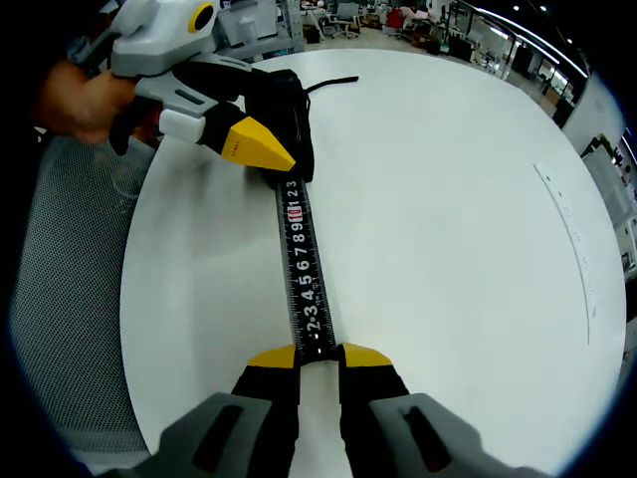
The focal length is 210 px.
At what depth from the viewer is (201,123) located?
9.7cm

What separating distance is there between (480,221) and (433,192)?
53mm

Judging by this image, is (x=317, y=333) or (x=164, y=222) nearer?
(x=317, y=333)

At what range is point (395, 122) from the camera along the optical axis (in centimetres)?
20.3

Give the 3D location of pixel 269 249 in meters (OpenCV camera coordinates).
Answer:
(-0.039, 0.002, 0.152)

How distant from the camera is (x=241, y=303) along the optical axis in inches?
5.44

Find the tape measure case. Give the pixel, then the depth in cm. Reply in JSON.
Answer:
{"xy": [289, 105], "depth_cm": 11.8}

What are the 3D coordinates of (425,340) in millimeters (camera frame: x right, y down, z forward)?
(70, 63, 120)

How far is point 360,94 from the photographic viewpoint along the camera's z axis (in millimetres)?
232

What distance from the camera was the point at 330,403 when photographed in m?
0.109

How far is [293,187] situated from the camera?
15.8cm

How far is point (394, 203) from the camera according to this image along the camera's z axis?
6.32 inches

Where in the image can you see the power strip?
(574, 237)

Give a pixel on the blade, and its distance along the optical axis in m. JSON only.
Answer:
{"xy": [302, 269], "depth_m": 0.129}

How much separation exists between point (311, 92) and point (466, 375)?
363 mm

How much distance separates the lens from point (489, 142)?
0.193 meters

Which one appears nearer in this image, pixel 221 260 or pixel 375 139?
pixel 221 260

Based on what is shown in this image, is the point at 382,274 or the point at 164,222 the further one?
the point at 164,222

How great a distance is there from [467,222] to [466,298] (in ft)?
0.217

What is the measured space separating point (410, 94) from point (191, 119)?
0.297 metres
